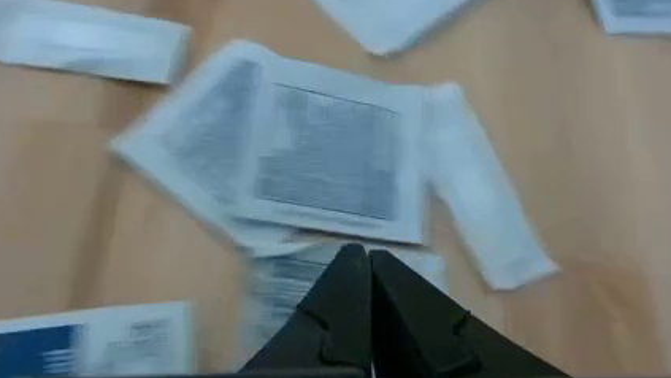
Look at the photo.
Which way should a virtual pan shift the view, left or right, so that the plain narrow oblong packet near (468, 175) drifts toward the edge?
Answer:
left
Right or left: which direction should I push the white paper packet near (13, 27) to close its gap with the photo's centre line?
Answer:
right
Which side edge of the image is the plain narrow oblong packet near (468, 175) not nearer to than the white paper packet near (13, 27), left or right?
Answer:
left
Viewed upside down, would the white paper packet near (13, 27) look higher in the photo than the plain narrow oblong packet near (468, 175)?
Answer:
no
